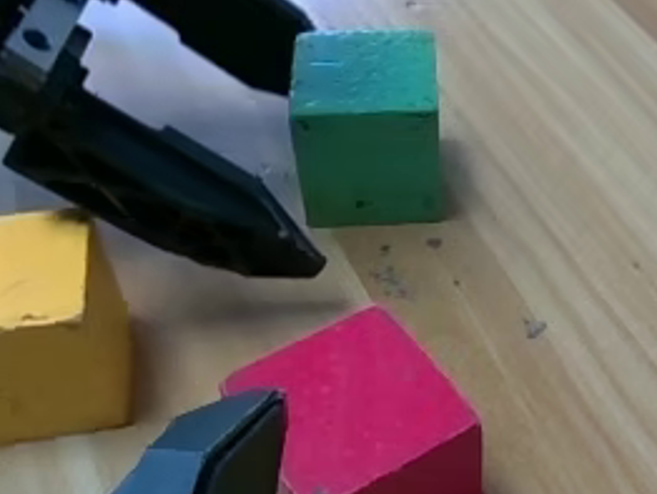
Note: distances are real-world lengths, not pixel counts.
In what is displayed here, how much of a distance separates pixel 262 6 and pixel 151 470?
0.233m

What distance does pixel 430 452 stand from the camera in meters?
0.196

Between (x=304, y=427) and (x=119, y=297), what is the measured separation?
8.7cm

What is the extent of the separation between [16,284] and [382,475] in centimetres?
10.2

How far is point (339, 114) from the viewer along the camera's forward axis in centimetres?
28.0

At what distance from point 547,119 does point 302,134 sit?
9.3 cm

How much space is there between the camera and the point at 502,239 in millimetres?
291

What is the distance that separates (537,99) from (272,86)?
8.8cm

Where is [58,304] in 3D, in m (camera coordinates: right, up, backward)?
(-0.060, -0.014, -0.237)

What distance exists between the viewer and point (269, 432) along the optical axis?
116 mm

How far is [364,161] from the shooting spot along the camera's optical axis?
0.950ft

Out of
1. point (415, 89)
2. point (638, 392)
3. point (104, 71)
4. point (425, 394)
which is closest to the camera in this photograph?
point (425, 394)

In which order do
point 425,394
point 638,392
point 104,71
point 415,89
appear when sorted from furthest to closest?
point 104,71
point 415,89
point 638,392
point 425,394

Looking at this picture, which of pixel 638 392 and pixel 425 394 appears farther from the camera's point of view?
pixel 638 392

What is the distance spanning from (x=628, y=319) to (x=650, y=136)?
83mm

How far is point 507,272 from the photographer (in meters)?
0.281

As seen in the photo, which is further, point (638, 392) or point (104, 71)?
point (104, 71)

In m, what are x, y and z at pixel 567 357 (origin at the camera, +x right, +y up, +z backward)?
(0.063, -0.028, -0.255)

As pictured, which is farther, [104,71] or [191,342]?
[104,71]

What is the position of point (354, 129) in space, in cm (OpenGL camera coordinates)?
(0.8, 3.2, -28.3)

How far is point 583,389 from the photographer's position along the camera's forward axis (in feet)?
0.808

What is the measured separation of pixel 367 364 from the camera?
0.213 m

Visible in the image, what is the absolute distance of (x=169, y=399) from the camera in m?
0.262
